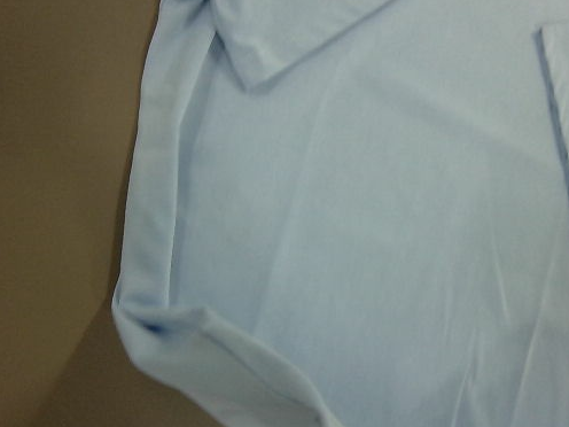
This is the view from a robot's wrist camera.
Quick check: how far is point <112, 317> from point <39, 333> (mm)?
40
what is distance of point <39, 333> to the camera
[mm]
301
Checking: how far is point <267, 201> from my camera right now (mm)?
346
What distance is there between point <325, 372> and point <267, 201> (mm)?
121
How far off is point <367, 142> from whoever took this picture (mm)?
372
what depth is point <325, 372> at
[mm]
358
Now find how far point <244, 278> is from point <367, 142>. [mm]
127
